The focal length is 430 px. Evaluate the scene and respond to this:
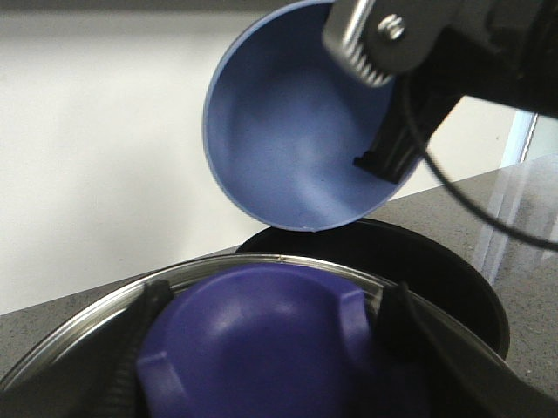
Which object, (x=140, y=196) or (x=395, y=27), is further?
(x=140, y=196)

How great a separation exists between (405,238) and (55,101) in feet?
1.02

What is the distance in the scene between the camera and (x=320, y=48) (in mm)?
254

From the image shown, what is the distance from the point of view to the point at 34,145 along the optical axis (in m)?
0.38

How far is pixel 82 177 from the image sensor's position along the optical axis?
409 millimetres

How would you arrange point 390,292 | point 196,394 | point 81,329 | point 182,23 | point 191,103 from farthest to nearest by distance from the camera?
point 191,103, point 182,23, point 81,329, point 390,292, point 196,394

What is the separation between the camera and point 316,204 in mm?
277

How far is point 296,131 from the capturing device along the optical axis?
10.89 inches

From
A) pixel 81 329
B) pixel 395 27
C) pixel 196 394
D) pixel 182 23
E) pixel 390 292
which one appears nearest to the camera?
pixel 196 394

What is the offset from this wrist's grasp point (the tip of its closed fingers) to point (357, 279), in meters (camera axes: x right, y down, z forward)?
(0.033, 0.004, 0.062)

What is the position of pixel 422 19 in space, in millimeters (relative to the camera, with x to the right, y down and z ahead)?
(58, -70, 176)

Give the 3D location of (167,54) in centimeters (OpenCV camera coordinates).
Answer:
(-10.5, -12.9, 40.4)

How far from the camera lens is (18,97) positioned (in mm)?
356

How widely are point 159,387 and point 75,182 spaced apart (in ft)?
1.22

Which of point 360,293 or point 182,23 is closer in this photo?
point 360,293

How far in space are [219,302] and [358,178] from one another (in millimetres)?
190

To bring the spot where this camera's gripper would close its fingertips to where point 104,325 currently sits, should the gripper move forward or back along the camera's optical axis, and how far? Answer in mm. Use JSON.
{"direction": "forward", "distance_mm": 28}

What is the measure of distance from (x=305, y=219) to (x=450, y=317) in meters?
0.13

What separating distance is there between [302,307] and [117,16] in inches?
13.87

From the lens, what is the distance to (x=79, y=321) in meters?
0.14

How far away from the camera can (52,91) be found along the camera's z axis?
367mm

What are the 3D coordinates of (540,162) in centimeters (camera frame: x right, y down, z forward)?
(49.4, -5.5, 82.1)

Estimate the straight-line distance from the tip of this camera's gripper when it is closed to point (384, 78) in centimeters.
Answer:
11.0

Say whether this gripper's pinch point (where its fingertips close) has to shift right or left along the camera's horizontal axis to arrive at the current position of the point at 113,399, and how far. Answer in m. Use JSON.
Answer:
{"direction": "left", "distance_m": 0.027}

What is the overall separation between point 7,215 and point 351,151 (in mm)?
314

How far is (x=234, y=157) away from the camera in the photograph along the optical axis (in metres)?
0.26

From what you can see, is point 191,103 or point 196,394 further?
point 191,103
